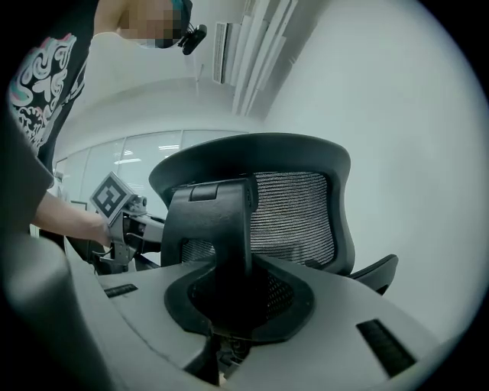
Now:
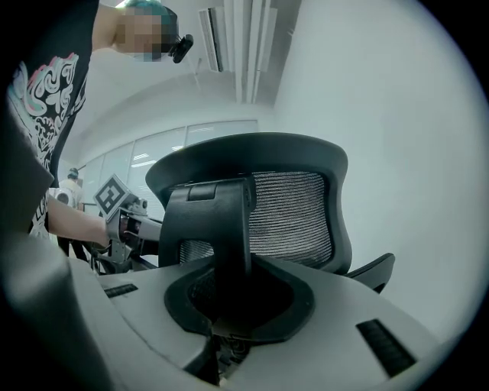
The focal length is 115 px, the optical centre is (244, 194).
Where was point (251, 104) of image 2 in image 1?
[245, 116]
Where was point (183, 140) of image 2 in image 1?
[179, 142]
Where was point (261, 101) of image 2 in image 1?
[254, 115]
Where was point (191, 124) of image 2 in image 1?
[187, 129]
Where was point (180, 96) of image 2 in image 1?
[177, 98]
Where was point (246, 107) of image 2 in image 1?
[240, 118]
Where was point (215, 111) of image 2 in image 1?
[211, 119]
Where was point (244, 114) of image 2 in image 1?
[238, 126]
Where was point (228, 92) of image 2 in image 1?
[224, 101]
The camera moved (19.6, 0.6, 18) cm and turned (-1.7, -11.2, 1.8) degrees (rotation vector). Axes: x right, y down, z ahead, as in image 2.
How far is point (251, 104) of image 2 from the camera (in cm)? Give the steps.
Same point in image 1: (245, 116)
Lens distortion: too large to triangulate
Estimated depth ≈ 156.1 cm
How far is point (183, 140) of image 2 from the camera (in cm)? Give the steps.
Same point in image 1: (179, 142)
Lens distortion: too large to triangulate
Estimated depth ≈ 149.2 cm
